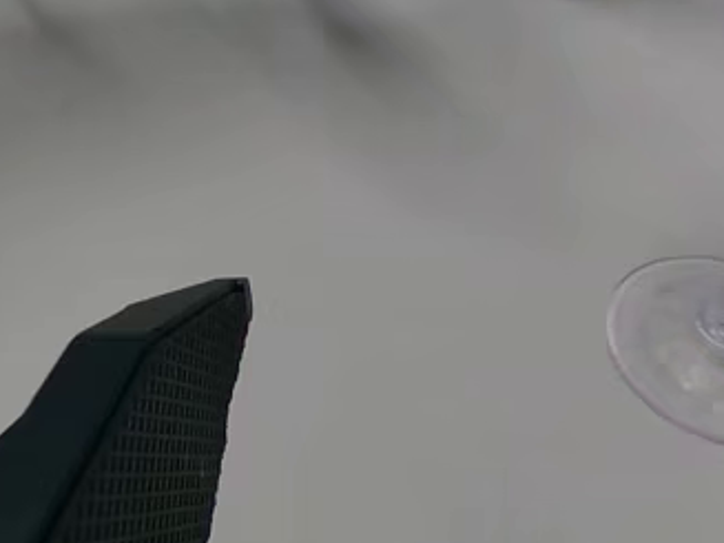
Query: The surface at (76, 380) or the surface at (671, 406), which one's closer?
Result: The surface at (76, 380) is in front.
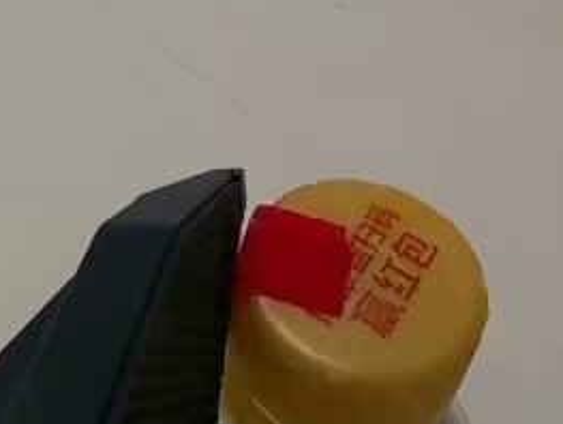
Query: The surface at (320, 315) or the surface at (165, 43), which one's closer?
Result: The surface at (320, 315) is in front.
